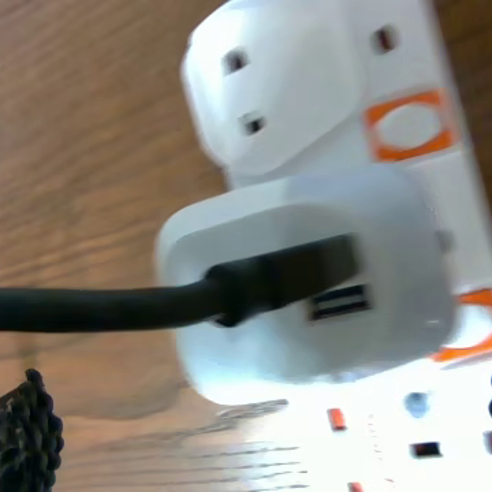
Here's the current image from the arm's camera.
[INFO] fingertip-to-white adapter at pixel (350,334) distance: 2.5 cm
